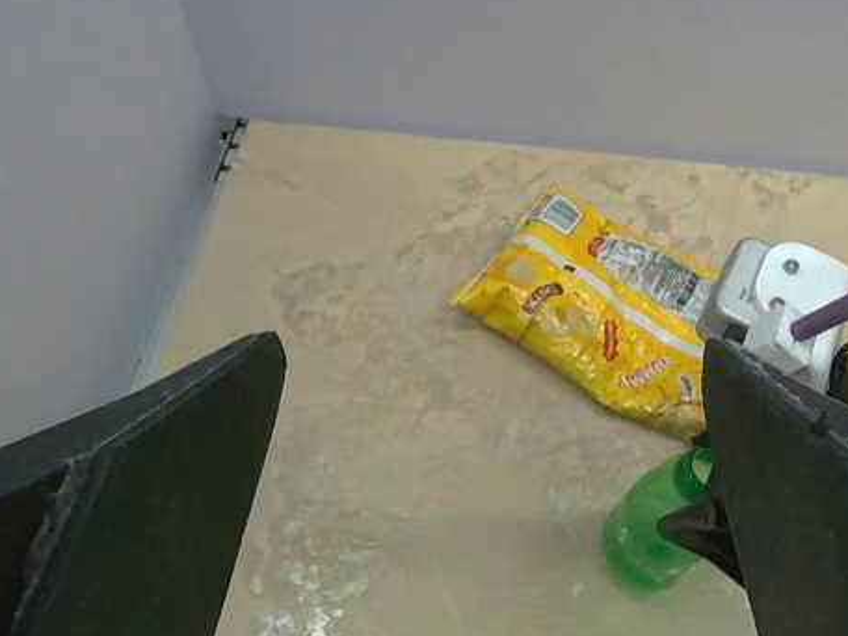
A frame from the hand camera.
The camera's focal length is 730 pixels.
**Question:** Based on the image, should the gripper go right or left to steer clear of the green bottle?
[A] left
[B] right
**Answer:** [A] left

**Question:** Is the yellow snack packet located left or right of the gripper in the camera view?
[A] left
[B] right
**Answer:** [B] right

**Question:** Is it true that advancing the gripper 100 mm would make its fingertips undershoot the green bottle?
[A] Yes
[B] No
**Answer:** [B] No

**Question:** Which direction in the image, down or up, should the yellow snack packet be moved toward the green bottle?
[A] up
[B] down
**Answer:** [B] down

